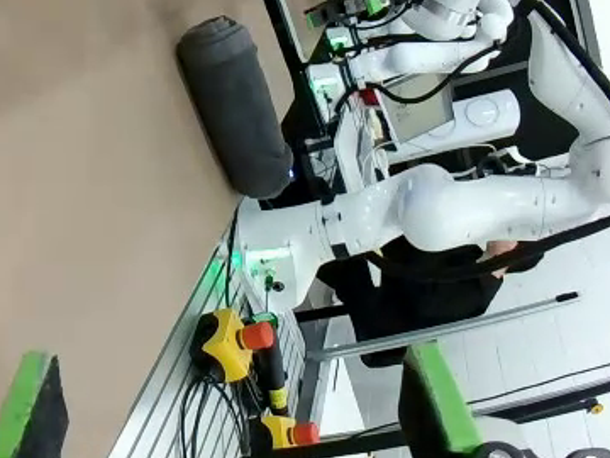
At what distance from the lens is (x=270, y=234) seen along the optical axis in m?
1.059

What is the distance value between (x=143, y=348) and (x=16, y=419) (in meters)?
0.340

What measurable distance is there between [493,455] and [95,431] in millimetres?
319

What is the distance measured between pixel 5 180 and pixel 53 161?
0.178 ft

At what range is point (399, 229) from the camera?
1.033 metres

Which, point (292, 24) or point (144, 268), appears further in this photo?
point (292, 24)

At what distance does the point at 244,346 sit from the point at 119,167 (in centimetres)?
43.0

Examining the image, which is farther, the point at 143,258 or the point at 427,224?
the point at 427,224

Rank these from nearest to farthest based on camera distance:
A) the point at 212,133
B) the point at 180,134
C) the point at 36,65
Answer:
the point at 36,65 → the point at 180,134 → the point at 212,133

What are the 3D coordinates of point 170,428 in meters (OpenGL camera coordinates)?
(-0.160, -0.246, -0.717)

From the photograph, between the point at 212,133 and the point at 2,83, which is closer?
the point at 2,83

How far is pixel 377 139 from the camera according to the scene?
3143 mm

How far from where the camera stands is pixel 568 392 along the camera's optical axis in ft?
2.345

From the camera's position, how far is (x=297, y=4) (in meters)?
2.087

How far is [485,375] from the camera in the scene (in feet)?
10.456

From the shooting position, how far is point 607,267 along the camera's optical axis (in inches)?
138.09

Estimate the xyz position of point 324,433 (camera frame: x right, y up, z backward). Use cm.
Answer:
(4.7, -41.5, -121.0)

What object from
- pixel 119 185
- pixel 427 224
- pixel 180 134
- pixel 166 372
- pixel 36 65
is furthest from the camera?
pixel 427 224

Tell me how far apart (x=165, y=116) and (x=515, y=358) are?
3048mm

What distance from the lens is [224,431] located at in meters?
0.856

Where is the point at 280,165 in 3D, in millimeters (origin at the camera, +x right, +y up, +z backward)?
(-27, 70, -679)

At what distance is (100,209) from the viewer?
42.4 centimetres

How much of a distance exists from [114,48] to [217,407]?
1.791 feet
